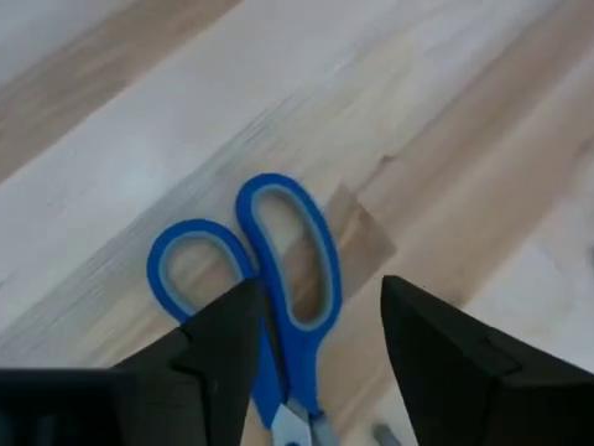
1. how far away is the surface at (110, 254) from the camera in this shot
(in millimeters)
About 158 mm from the camera.
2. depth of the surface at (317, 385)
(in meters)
It's 0.174 m away.
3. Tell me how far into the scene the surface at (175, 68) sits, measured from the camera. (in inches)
Estimated at 6.6 in.
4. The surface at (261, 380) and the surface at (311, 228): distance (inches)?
That's roughly 2.6 in.
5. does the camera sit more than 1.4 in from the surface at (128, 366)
yes
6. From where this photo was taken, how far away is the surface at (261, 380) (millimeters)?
About 165 mm from the camera.
